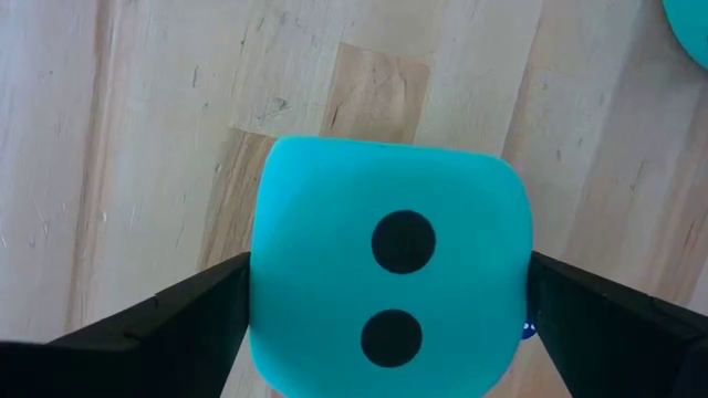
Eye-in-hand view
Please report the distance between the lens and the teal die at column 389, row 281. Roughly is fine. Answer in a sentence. Relative to the camera, the teal die at column 389, row 281 sits at a depth of 0.09 m.
